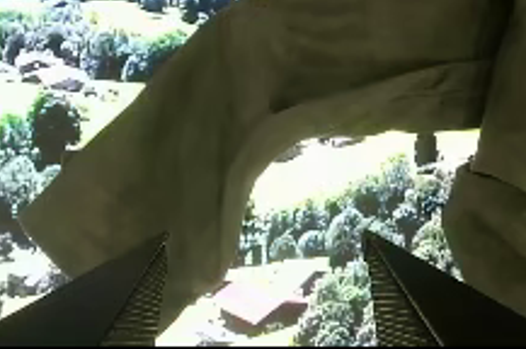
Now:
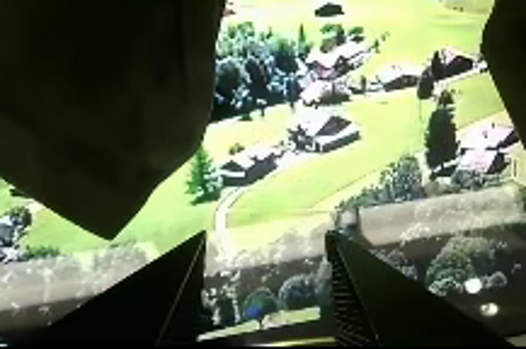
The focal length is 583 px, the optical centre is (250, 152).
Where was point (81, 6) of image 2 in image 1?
[155, 172]
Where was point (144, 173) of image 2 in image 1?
[181, 295]
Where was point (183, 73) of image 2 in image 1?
[219, 225]
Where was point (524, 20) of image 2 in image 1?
[472, 209]
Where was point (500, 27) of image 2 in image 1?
[455, 212]
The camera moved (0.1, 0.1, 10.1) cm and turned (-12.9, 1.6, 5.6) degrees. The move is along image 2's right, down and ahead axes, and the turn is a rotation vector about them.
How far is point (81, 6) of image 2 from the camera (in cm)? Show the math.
Same point in image 1: (155, 172)
Lens distortion: small
Corrected for the turn = (155, 172) rotated by (12.9, -1.6, -5.6) degrees = (132, 50)
Shift in x = 132 - 81 = 51 px
Pixels from centre = 132 - 250 = -118 px
Depth = (focal length * move right - pixels from centre * move ahead) / shift = (583 * 0.1 - (-118) * 10.1) / 51 = (58.3 - (-1191.8)) / 51 = 1250.1 / 51 = 24.5 cm
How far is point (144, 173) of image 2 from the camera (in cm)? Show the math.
Same point in image 1: (181, 295)
Lens distortion: small
Corrected for the turn = (181, 295) rotated by (12.9, -1.6, -5.6) degrees = (174, 168)
Shift in x = 174 - 144 = 30 px
Pixels from centre = 174 - 250 = -76 px
Depth = (focal length * move right - pixels from centre * move ahead) / shift = (583 * 0.1 - (-76) * 10.1) / 30 = (58.3 - (-767.6)) / 30 = 825.9 / 30 = 27.5 cm
